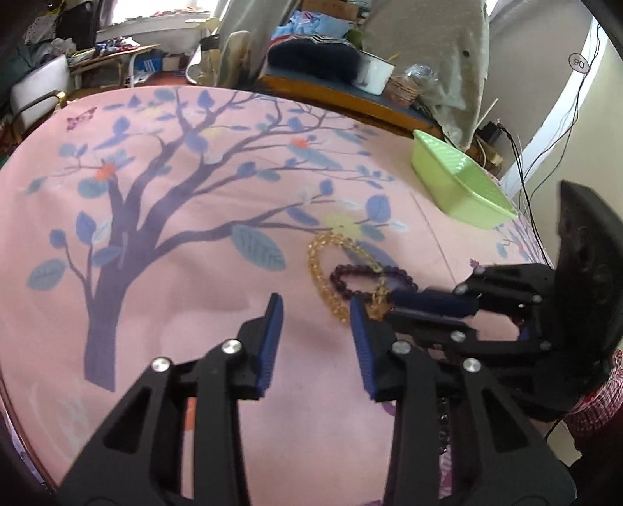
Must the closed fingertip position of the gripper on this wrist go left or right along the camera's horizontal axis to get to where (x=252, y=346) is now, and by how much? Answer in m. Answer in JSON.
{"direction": "left", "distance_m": 0.022}

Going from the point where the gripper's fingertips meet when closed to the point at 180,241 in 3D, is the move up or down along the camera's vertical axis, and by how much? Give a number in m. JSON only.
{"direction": "up", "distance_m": 0.037}

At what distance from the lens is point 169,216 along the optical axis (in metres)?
0.151

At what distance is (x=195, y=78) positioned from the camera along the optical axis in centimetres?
97.9

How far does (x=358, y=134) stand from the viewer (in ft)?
1.171

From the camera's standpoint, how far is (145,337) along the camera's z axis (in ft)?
0.329

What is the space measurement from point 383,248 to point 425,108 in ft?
1.587

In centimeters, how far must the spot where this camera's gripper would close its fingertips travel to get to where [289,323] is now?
2.0

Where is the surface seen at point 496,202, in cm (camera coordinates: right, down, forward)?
(30.9, -7.3, 32.0)

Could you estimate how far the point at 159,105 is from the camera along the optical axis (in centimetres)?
24.8

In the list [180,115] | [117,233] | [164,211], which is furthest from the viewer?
[180,115]

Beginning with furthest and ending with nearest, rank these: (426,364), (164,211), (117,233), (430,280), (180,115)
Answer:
(180,115) → (430,280) → (164,211) → (117,233) → (426,364)

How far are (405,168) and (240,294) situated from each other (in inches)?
11.71

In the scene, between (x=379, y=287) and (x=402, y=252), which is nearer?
(x=379, y=287)

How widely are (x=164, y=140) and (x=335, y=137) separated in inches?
8.92

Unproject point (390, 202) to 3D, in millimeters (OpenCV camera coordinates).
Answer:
(83, -48, 252)

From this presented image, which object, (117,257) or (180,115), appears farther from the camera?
(180,115)

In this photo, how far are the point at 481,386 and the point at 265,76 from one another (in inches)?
18.57

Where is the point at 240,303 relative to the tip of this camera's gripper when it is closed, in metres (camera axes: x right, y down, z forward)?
(-0.044, -0.001, 0.004)

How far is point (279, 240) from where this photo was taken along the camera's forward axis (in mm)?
172

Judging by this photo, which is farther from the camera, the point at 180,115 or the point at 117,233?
the point at 180,115

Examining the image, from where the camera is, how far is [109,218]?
13.1 cm

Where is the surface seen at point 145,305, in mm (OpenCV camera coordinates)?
(-99, 35, 111)

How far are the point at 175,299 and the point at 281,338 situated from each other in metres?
0.067

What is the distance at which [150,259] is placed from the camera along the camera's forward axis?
0.128 metres

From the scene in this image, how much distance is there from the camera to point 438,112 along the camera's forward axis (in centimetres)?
46.0

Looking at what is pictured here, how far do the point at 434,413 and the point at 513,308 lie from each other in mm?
120
